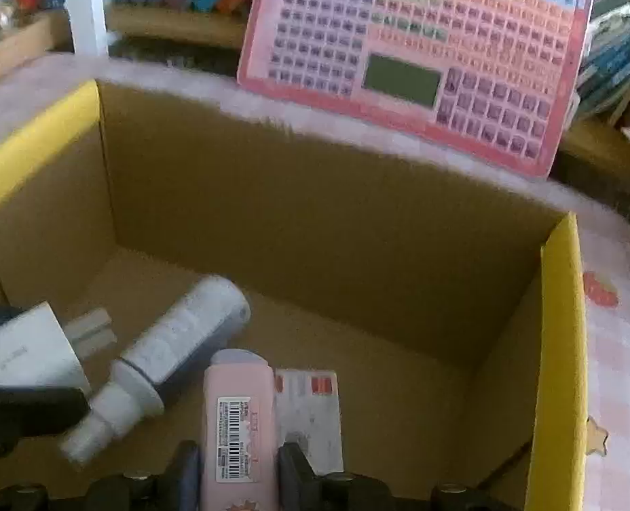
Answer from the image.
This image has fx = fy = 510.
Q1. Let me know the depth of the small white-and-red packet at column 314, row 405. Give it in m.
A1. 0.230 m

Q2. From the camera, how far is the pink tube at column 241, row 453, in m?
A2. 0.134 m

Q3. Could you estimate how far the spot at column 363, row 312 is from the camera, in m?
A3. 0.276 m

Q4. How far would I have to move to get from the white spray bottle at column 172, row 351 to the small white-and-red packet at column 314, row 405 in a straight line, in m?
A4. 0.071 m

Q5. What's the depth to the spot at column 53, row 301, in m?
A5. 0.253 m

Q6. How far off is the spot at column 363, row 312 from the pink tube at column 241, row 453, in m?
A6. 0.152 m

